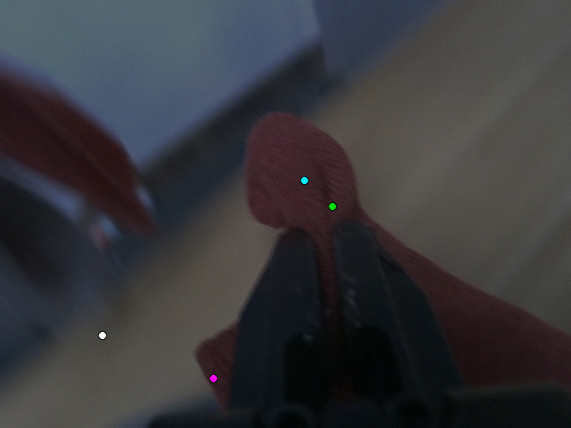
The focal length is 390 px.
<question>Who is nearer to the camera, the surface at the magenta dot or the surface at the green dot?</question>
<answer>the surface at the magenta dot</answer>
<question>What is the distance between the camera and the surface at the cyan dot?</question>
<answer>0.102 metres</answer>
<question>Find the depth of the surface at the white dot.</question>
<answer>0.147 metres</answer>
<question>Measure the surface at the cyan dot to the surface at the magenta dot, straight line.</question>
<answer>0.051 metres</answer>
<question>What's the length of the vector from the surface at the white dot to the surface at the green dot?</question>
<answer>0.102 metres</answer>
